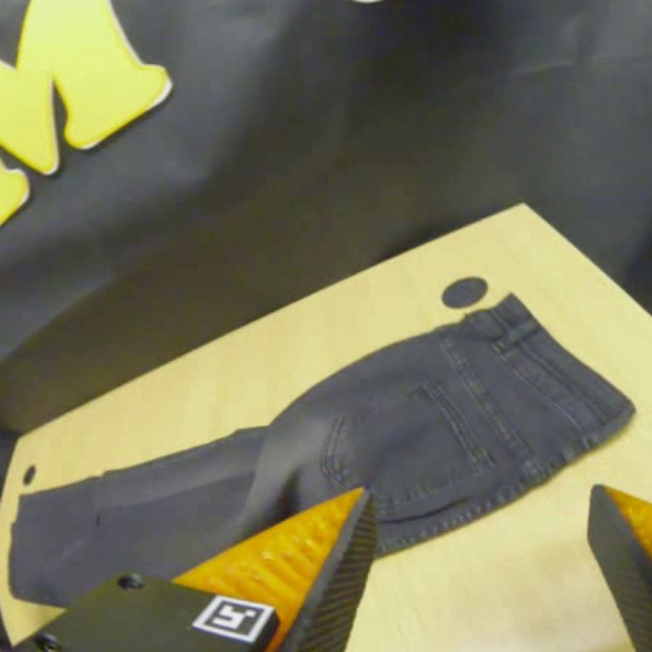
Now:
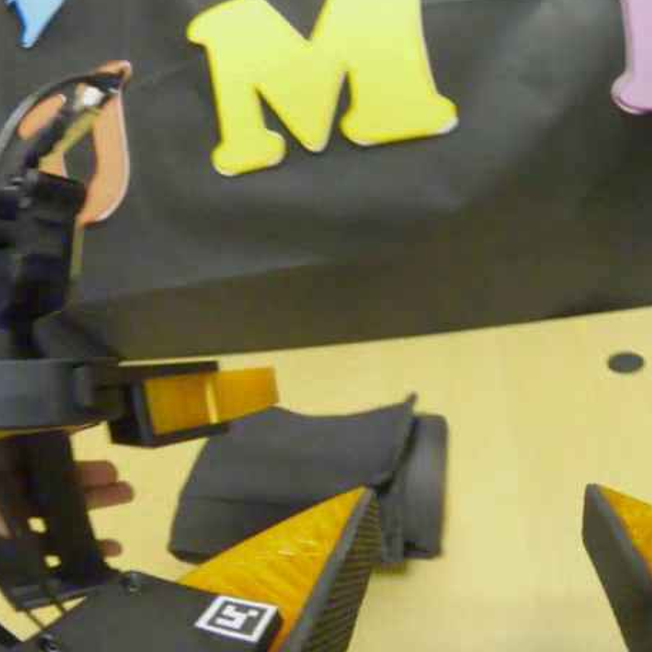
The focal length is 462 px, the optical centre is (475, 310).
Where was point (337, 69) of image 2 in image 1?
[44, 83]
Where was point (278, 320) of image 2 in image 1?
[105, 355]
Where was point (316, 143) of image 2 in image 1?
[50, 165]
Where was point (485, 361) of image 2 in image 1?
[308, 336]
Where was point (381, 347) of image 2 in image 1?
[210, 351]
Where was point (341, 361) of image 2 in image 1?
[177, 379]
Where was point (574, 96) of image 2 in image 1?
[294, 8]
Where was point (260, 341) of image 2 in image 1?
[104, 382]
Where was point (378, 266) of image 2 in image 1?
[160, 267]
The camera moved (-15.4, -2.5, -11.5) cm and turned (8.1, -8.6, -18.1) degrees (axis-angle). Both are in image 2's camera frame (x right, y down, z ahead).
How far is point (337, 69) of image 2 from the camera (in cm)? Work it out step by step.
Same point in image 1: (44, 83)
Lens distortion: too large to triangulate
Estimated depth ≈ 53.2 cm
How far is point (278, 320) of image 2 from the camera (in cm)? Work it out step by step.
Same point in image 1: (105, 355)
Lens distortion: too large to triangulate
Estimated depth ≈ 71.1 cm
